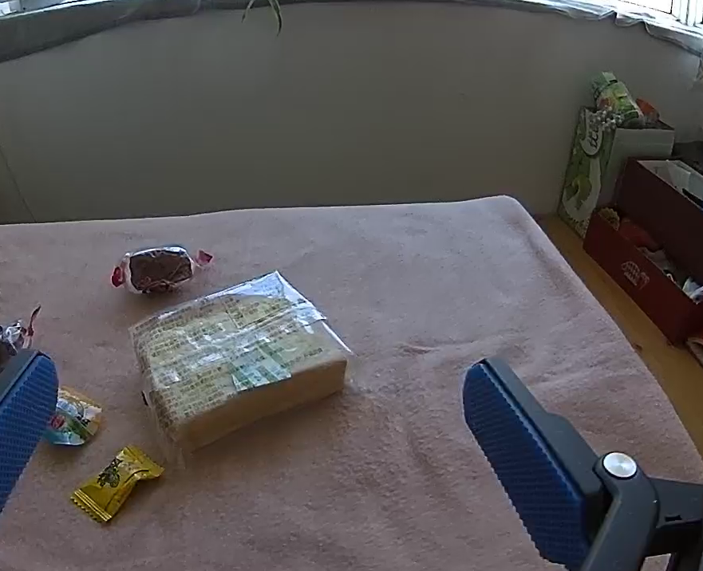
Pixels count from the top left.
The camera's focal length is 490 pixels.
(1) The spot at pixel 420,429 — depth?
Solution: 26.9 cm.
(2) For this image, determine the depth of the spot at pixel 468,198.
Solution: 92.6 cm.
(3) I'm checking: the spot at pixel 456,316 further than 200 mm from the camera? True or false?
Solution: True.
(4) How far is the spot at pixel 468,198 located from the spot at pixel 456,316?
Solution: 62.2 cm.
